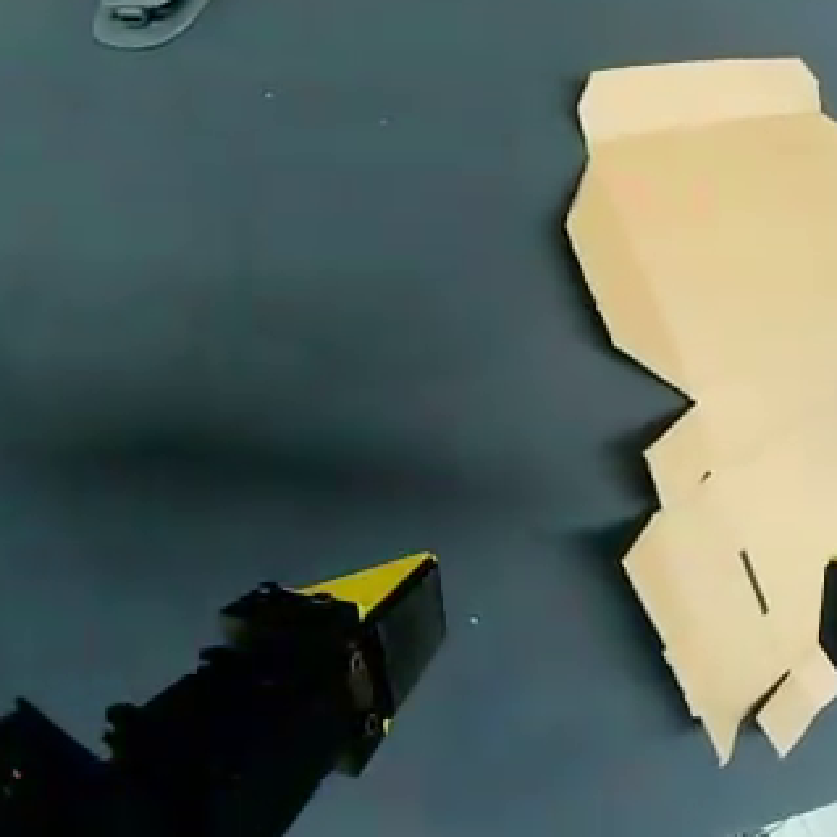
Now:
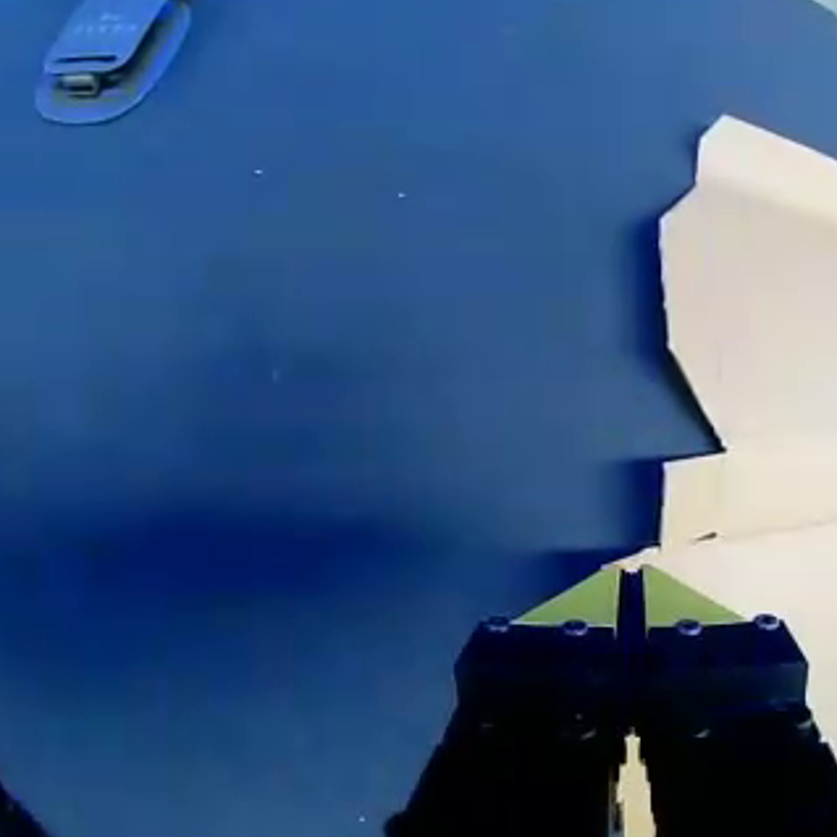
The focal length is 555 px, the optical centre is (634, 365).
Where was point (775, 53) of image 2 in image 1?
[781, 29]
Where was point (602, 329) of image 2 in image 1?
[546, 261]
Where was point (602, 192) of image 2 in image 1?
[569, 142]
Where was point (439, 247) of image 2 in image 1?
[412, 177]
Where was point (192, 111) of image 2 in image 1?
[224, 51]
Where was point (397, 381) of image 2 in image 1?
[358, 285]
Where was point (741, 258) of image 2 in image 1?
[697, 214]
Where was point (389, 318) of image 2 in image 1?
[360, 232]
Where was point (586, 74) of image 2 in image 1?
[575, 36]
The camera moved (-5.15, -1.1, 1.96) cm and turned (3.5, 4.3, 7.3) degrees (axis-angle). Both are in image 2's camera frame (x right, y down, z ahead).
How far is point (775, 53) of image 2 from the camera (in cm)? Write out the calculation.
Same point in image 1: (781, 29)
Lens distortion: too large to triangulate
Depth by eye ≈ 34.8 cm
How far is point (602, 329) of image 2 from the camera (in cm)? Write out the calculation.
Same point in image 1: (546, 261)
Lens distortion: small
Corrected for the turn = (546, 261) rotated by (-3.5, -4.3, -7.3) degrees = (493, 309)
Parallax in x = 493 − 602 = -109 px
Pixels from centre = 493 − 634 = -141 px
Depth = (focal length × move right − pixels from centre × move ahead) ÷ parallax = (555 × (-5.15) − (-141) × 1.96) ÷ (-109) = (-2858.25 − (-276.36)) ÷ (-109) = -2581.89 ÷ (-109) = 23.7 cm
